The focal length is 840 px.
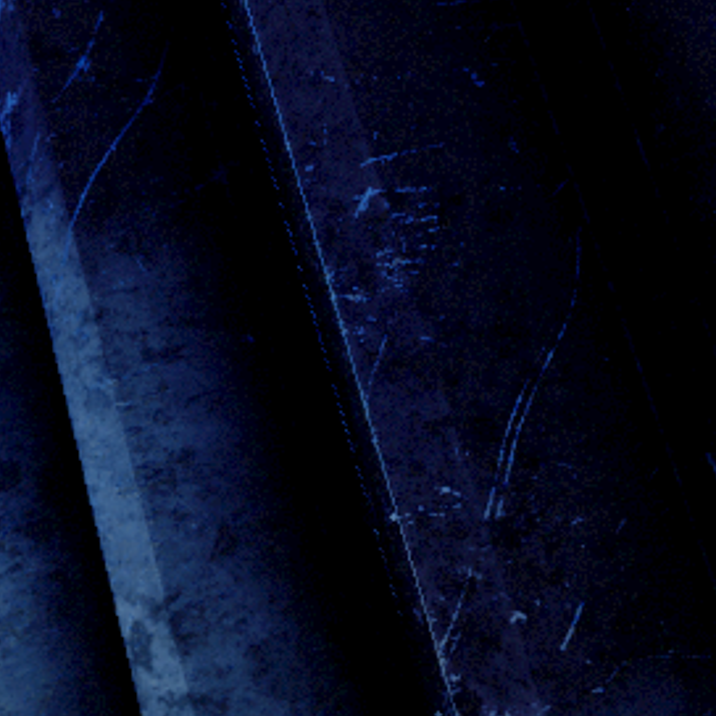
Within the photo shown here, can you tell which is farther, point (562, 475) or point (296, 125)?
point (296, 125)

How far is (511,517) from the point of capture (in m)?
0.85

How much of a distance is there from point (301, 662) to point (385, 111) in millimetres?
706

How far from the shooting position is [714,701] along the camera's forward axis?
32.0 inches

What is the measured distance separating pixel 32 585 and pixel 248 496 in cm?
51

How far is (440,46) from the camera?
3.08 feet

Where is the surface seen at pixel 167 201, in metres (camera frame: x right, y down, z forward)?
(-0.26, -0.22, 1.25)

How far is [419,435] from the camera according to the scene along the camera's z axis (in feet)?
2.91

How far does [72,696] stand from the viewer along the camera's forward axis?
1.45 m

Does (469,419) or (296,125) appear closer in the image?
(469,419)

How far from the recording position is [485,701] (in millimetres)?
852

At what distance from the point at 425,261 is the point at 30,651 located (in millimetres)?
987

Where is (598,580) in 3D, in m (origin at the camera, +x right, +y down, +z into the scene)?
(0.25, 0.23, 0.83)

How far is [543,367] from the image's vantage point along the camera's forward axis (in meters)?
0.87

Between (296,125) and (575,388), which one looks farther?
(296,125)

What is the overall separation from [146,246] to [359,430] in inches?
17.2

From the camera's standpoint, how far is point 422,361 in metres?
0.88

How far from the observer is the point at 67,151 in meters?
1.26

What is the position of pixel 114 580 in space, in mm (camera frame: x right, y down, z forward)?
(-310, 295, 1215)

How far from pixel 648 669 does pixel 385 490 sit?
0.33 metres

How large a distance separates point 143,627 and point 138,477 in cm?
20
